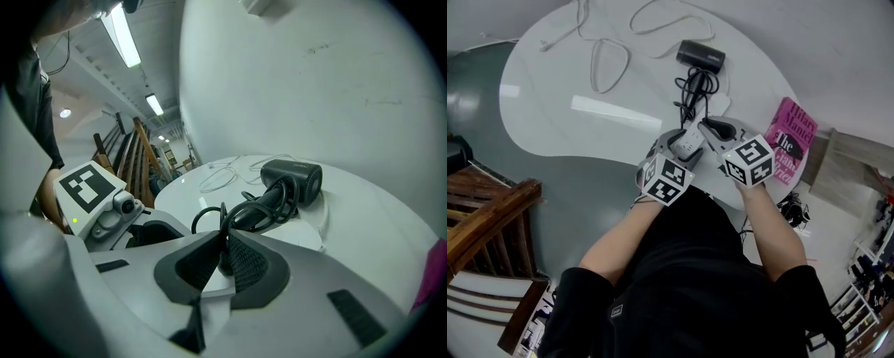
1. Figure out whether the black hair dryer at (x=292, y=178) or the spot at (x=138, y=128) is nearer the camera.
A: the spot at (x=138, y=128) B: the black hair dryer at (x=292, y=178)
B: the black hair dryer at (x=292, y=178)
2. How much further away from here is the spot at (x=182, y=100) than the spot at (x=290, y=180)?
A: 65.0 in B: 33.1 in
A: 65.0 in
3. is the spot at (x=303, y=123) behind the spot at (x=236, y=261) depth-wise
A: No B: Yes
B: Yes
